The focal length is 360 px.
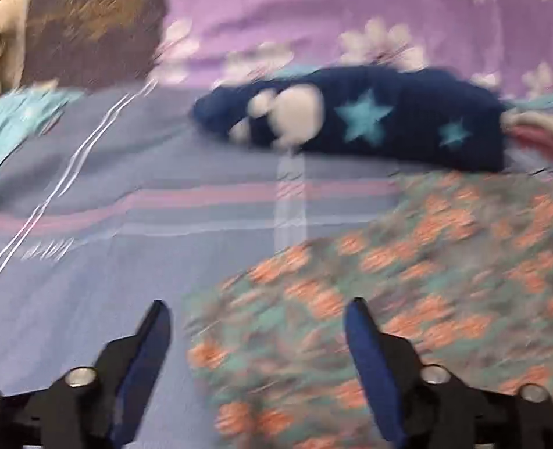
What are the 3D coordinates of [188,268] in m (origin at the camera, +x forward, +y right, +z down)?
(0.264, -0.066, 0.033)

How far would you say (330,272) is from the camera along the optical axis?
244mm

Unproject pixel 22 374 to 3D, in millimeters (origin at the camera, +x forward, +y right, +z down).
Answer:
(191, -180, 109)

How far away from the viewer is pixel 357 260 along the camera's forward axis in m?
0.254

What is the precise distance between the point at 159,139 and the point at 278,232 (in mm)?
285

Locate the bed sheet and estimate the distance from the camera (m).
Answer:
[161,209], 0.324 m

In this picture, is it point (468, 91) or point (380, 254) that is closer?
point (380, 254)

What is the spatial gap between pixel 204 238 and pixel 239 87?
0.784ft

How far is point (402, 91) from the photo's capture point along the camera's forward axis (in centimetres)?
33.0

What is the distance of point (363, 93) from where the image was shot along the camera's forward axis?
0.351 metres

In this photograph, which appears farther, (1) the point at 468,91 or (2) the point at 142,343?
(1) the point at 468,91

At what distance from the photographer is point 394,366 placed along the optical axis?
0.079 meters

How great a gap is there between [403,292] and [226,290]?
4.76 inches

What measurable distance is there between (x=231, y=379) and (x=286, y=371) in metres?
0.031

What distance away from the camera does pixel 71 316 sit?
233 mm

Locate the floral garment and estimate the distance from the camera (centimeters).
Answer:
(486, 301), 21.4 centimeters

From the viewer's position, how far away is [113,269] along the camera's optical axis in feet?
0.878

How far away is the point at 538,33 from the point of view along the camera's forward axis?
31.11 inches

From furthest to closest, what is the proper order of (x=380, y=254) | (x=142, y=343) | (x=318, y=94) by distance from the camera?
(x=318, y=94) → (x=380, y=254) → (x=142, y=343)
